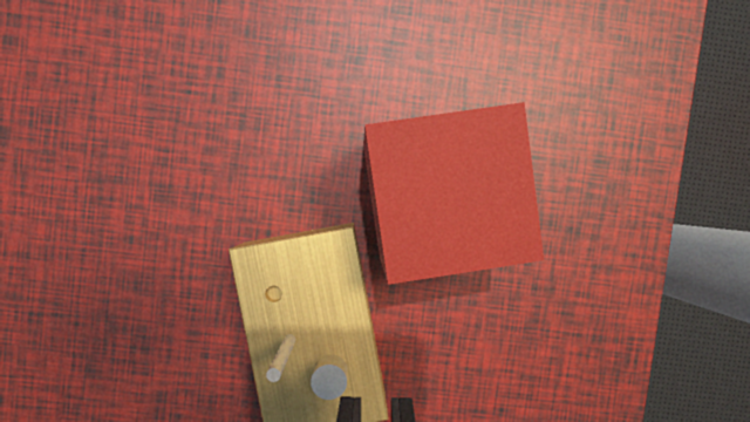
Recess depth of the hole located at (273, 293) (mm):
4
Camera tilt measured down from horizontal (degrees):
86
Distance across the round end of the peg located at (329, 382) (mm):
13
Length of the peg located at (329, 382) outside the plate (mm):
9
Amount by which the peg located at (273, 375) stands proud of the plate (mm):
29
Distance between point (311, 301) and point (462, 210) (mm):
66
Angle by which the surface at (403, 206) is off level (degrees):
0
